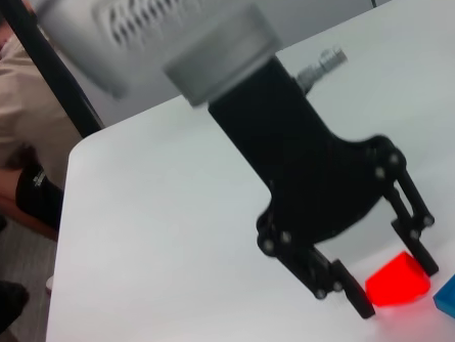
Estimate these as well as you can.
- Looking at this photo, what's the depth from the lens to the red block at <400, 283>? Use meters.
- 0.351 m
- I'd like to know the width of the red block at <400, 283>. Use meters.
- 0.024 m
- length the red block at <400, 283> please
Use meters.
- 0.035 m
